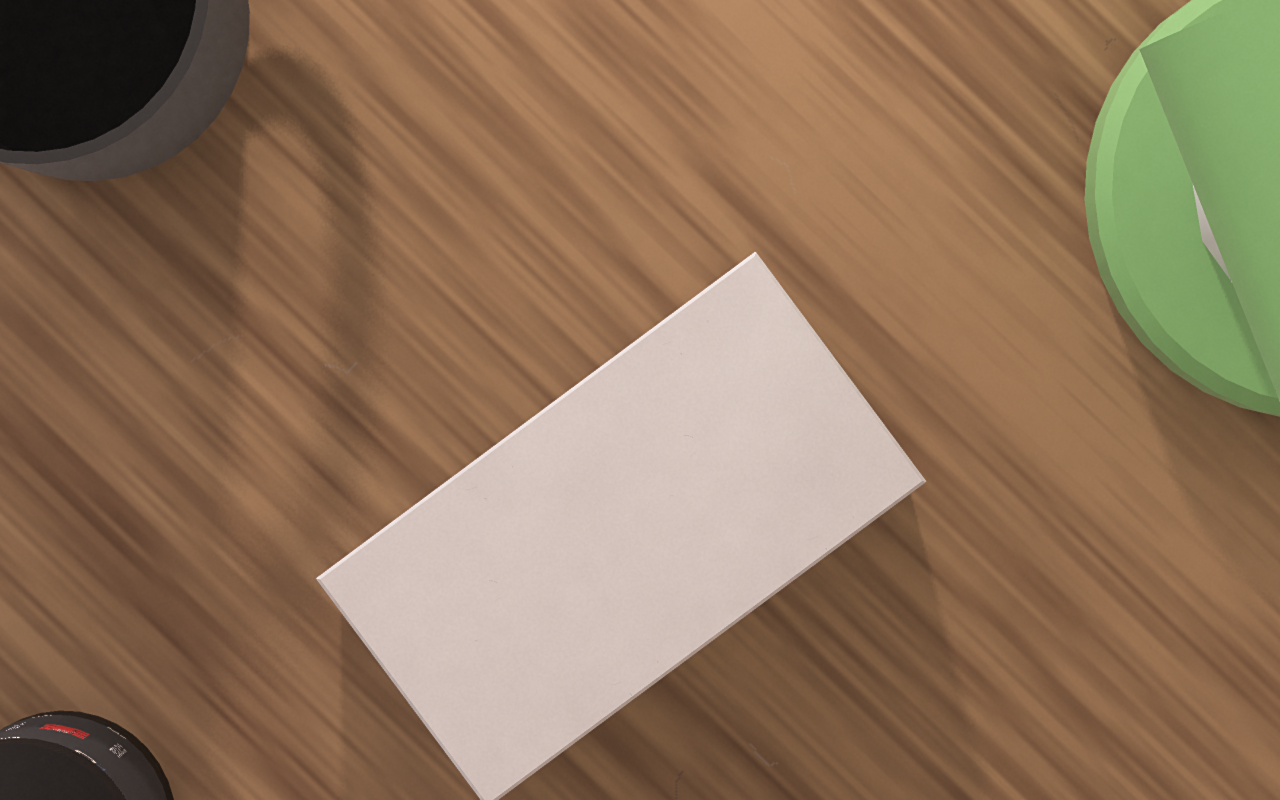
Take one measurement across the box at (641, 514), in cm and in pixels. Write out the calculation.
Actual size ≈ 13.5 cm
Opposite edges: (401, 693), (840, 367)
Size in the image = √((840 − 401)² + (693 − 367)²) = 547 px
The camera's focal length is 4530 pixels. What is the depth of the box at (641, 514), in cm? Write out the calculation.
Distance = focal length × actual size ÷ size in the image = 4530 × 13.5 ÷ 547 = 111.8 cm
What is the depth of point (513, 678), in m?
1.115
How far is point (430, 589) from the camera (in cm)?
111.5
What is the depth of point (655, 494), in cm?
111.5
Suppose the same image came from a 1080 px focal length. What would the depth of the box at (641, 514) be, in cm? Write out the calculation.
Distance = focal length × actual size ÷ size in the image = 1080 × 13.5 ÷ 547 = 26.7 cm
